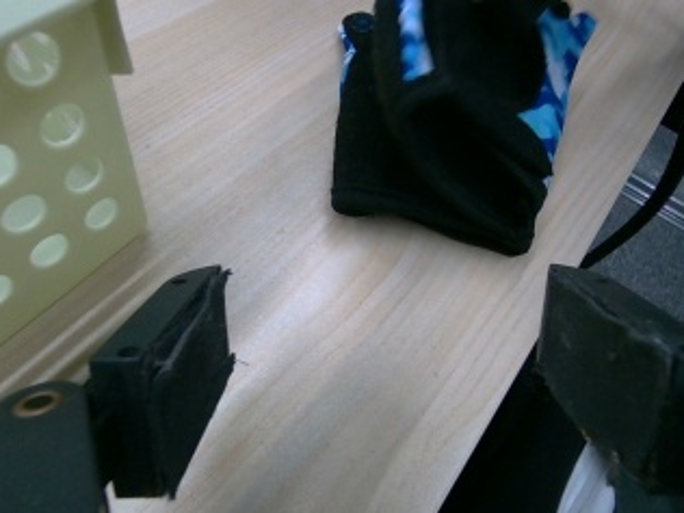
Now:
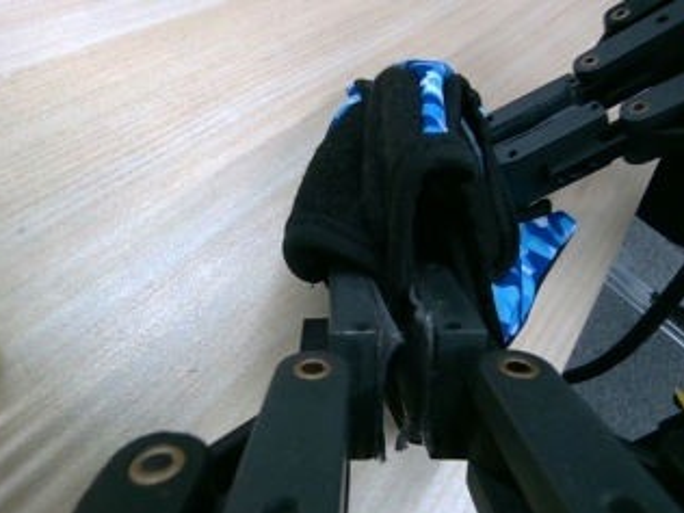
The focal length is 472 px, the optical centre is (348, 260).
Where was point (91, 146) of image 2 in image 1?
[187, 87]
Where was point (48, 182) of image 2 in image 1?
[161, 114]
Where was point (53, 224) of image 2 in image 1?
[168, 141]
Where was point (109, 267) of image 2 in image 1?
[211, 166]
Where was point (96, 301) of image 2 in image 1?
[205, 189]
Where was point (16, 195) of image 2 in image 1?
[140, 124]
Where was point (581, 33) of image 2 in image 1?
out of view
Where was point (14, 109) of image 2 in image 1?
hidden
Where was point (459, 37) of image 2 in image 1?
out of view
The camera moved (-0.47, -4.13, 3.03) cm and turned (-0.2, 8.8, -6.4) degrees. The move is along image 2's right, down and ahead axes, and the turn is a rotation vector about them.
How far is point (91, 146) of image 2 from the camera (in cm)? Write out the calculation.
Match in image 1: (187, 87)
Lens distortion: small
Corrected for the turn = (187, 87) rotated by (0.2, -8.8, 6.4) degrees = (123, 52)
Shift in y = 52 - 146 = -94 px
Pixels from centre = 52 - 260 = -208 px
Depth = (focal length * move down - pixels from centre * move ahead) / shift = (472 * (-4.13) - (-208) * 3.03) / (-94) = (-1949.36 - (-630.24)) / (-94) = -1319.12 / (-94) = 14.0 cm
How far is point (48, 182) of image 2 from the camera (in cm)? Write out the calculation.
Match in image 1: (161, 114)
Lens distortion: small
Corrected for the turn = (161, 114) rotated by (0.2, -8.8, 6.4) degrees = (90, 75)
Shift in y = 75 - 182 = -107 px
Pixels from centre = 75 - 260 = -185 px
Depth = (focal length * move down - pixels from centre * move ahead) / shift = (472 * (-4.13) - (-185) * 3.03) / (-107) = (-1949.36 - (-560.55)) / (-107) = -1388.81 / (-107) = 13.0 cm
